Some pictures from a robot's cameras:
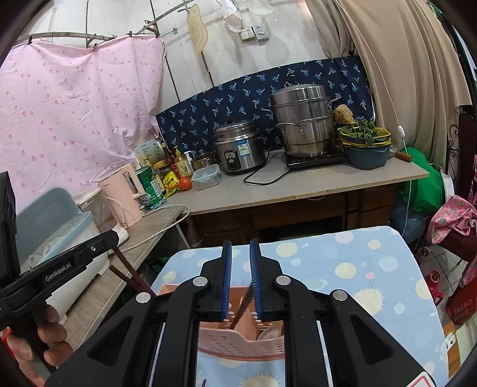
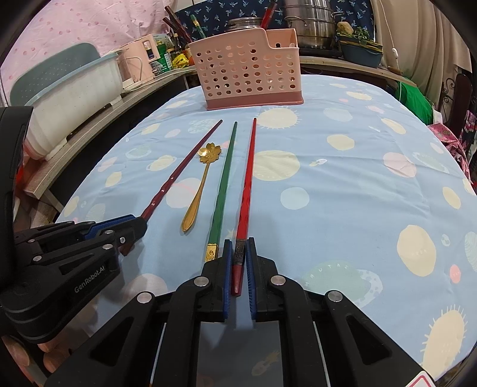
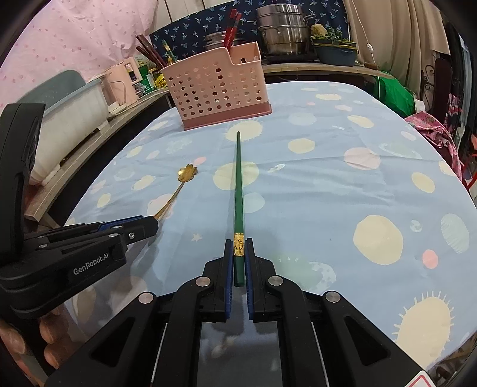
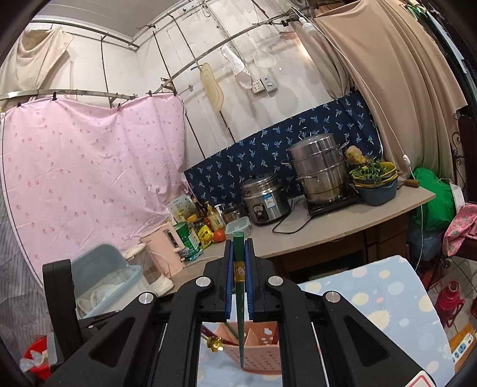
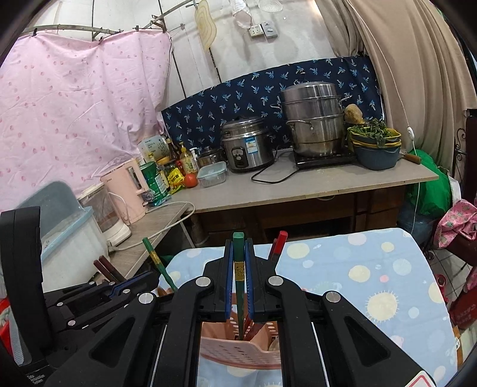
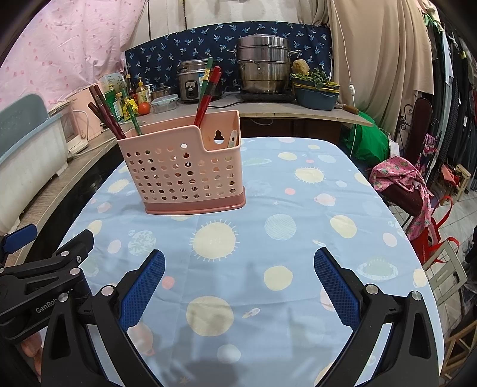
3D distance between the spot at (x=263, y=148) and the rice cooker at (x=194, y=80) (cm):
67.3
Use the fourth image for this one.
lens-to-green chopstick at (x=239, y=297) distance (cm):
11.3
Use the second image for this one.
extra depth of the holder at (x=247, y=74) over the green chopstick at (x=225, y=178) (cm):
8.2
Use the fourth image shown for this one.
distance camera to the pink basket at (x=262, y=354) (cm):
24.2
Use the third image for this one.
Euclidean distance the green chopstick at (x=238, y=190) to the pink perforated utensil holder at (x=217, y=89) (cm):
22.8
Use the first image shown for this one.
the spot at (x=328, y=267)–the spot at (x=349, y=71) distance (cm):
108.2
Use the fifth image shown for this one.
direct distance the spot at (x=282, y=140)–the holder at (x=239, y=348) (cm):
114.2
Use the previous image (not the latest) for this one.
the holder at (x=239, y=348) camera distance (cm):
15.3
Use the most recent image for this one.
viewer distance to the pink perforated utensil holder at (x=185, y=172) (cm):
25.7
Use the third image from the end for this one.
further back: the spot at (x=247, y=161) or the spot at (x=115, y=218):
spot at (x=247, y=161)
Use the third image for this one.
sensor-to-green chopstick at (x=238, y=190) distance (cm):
17.2
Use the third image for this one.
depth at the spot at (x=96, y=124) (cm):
44.6
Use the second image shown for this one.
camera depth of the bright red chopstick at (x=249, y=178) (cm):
17.5
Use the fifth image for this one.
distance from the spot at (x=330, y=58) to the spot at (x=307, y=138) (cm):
63.0
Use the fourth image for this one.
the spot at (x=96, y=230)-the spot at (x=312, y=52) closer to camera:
spot at (x=96, y=230)
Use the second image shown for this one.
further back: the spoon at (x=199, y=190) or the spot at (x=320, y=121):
spot at (x=320, y=121)
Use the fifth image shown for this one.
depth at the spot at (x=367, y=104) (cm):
75.0
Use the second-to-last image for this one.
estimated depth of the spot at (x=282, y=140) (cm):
111.9
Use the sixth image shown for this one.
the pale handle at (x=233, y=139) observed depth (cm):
28.5
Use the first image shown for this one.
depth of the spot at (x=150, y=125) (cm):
110.0
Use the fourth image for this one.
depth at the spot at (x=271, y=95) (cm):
118.0
